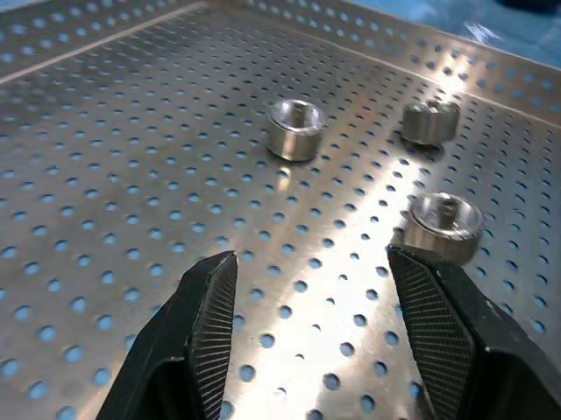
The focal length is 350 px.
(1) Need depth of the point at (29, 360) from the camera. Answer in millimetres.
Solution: 132 mm
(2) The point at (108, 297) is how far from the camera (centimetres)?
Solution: 15.1 cm
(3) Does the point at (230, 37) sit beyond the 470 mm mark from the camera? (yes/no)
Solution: No
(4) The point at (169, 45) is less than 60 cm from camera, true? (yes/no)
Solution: Yes
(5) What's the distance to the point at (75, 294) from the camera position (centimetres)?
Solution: 15.1 cm
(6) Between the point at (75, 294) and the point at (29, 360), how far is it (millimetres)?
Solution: 29 mm
